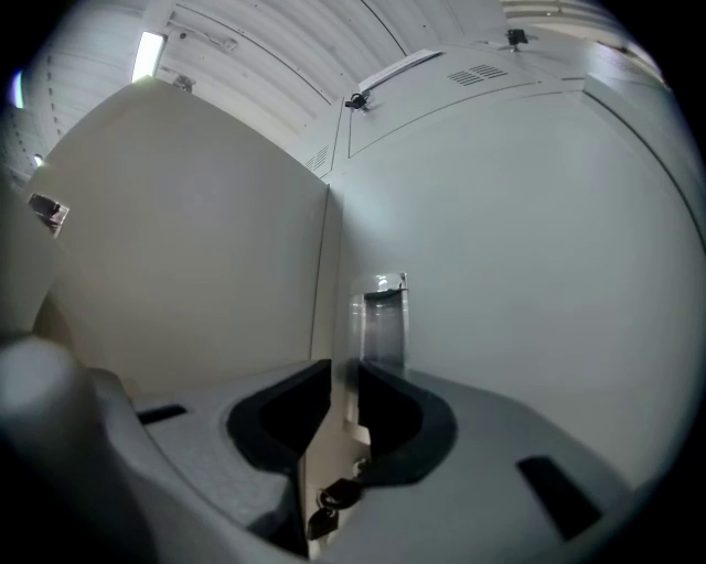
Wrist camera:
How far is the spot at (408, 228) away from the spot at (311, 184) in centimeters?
12.6 centimetres
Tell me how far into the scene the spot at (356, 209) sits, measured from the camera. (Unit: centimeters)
15.4 centimetres
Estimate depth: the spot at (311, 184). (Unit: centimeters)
17.6 centimetres
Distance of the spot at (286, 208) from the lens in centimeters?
14.6 centimetres
